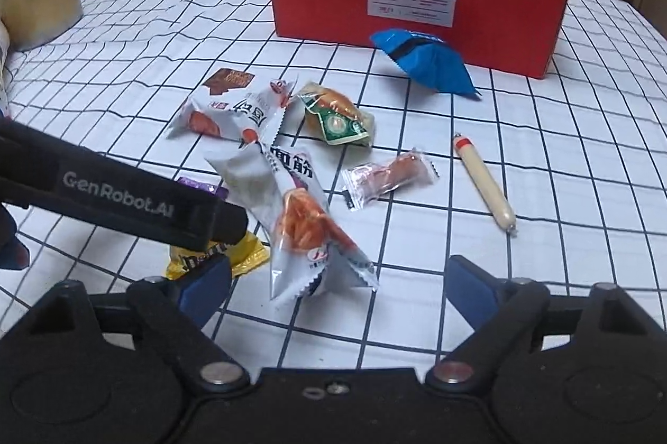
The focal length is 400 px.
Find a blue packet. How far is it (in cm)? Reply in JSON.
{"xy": [425, 56], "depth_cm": 28.0}
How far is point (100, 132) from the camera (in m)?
0.294
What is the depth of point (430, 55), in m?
0.282
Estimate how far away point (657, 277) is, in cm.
18.6
